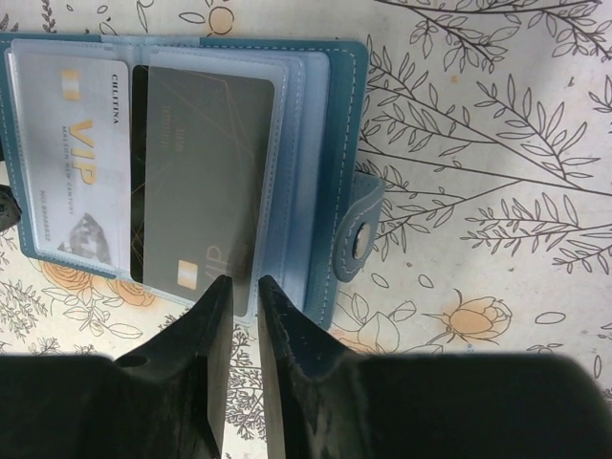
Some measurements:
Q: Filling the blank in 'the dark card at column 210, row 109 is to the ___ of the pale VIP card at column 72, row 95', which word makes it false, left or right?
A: left
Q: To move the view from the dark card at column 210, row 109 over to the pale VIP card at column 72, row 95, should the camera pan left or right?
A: left
